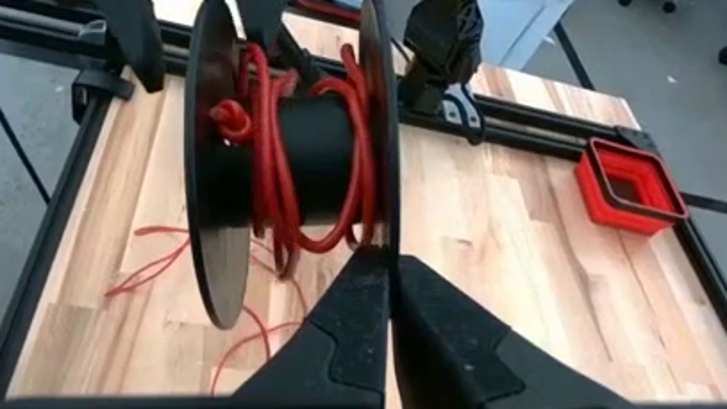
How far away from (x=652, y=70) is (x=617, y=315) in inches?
104.15

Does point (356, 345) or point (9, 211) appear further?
point (9, 211)

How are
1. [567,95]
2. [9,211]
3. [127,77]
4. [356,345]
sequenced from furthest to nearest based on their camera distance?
[9,211] > [567,95] > [127,77] > [356,345]

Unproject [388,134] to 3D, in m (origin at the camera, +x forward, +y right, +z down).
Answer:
(0.111, 0.005, -0.014)

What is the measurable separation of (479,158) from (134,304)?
457 millimetres

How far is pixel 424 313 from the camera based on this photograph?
78 millimetres

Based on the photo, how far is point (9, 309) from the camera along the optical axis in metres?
0.435

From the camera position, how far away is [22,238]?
124.9 centimetres

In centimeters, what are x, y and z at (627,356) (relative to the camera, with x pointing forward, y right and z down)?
(62.0, 27.4, 15.7)

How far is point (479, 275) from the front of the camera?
0.621m

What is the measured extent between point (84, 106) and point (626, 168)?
678mm

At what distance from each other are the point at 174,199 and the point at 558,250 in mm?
435

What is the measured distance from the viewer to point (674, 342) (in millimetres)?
656

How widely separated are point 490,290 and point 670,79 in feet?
9.090

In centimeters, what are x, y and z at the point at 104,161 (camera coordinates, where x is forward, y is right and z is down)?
(54.8, -25.3, -4.2)

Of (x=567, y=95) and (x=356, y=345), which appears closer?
(x=356, y=345)

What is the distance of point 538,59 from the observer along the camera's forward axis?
260.4cm

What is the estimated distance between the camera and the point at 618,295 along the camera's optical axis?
0.672 metres

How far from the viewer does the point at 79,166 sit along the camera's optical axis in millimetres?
535

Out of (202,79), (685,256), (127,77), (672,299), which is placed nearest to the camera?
(202,79)

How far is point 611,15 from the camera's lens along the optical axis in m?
3.171

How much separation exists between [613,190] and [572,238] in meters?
0.112

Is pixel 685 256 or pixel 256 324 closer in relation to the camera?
pixel 256 324
